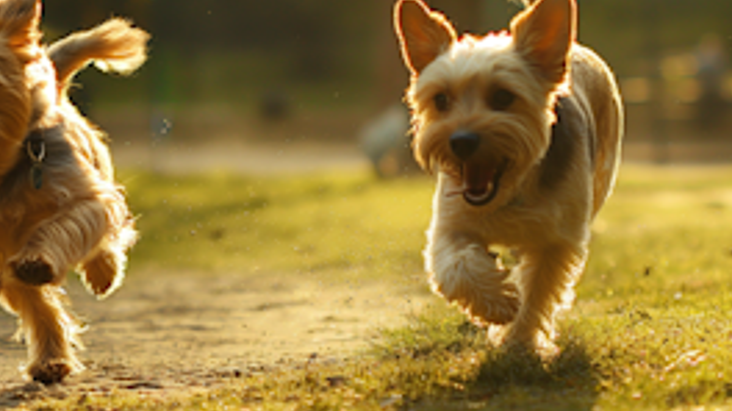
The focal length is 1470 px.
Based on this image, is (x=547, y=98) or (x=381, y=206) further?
(x=381, y=206)

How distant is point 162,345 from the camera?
6797mm

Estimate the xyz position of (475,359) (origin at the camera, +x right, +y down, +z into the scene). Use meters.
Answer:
(0.42, 0.58, 5.60)

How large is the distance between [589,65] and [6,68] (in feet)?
8.87

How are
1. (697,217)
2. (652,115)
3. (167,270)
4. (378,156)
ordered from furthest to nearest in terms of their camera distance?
(652,115), (378,156), (697,217), (167,270)

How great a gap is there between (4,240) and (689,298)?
10.7 feet

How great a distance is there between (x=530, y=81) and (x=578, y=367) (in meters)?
1.09

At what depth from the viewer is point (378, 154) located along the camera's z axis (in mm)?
17648

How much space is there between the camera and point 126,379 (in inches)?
231

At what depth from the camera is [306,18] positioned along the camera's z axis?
53208 millimetres

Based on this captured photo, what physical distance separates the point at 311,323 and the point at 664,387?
8.82 feet

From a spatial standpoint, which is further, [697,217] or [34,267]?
[697,217]

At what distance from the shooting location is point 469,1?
1734cm

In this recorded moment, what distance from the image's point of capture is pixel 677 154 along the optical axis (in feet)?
89.5

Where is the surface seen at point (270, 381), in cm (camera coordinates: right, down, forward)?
(-35, 65, 542)

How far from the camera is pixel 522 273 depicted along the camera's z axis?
597cm

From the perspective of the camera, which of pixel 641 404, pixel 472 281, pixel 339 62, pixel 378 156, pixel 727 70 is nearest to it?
pixel 641 404

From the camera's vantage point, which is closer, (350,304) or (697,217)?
(350,304)

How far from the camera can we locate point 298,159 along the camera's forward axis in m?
26.3

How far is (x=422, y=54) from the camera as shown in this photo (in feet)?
19.5

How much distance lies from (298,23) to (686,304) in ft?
152

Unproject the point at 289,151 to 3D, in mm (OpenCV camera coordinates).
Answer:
(-1533, -1086, 29534)

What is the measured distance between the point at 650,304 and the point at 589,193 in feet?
3.93
